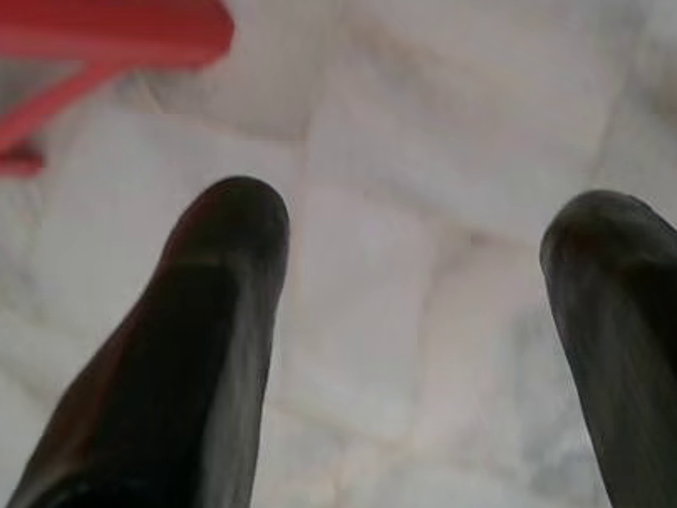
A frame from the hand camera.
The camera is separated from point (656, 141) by 568 millimetres.
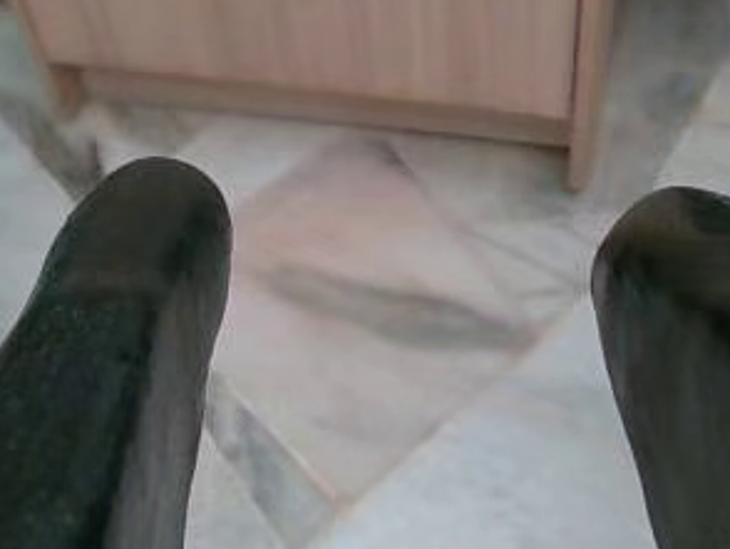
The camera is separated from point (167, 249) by 84 millimetres.
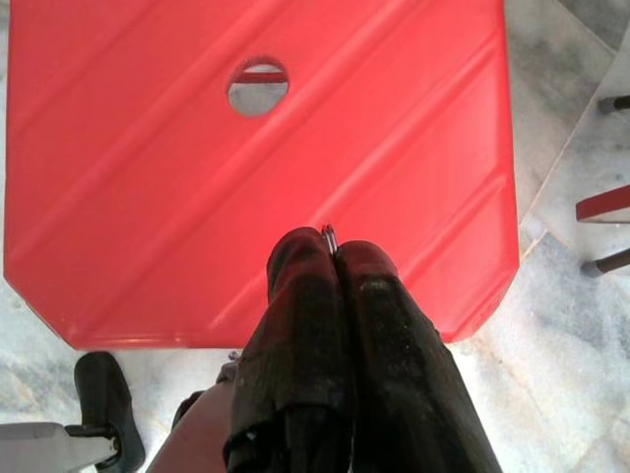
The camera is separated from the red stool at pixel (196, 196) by 187 millimetres.
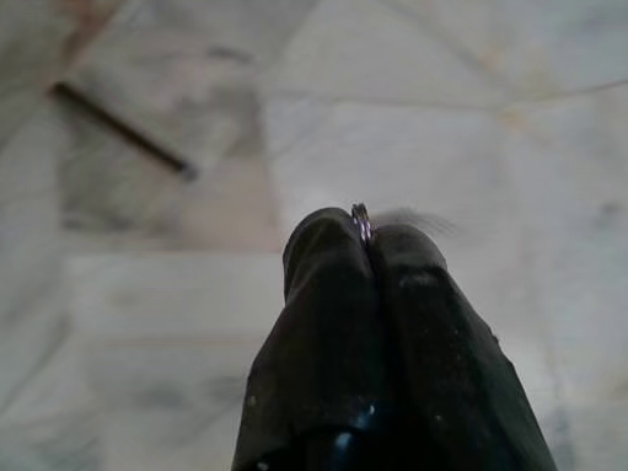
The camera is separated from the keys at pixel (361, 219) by 90 millimetres.
